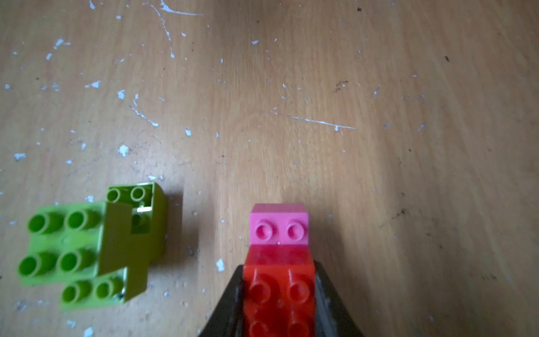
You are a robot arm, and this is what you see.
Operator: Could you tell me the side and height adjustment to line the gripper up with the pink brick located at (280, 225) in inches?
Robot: 0.1 in right, then 0.8 in up
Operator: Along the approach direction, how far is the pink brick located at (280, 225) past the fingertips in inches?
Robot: 0.5 in
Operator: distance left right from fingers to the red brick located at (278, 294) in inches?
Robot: 0.1 in right
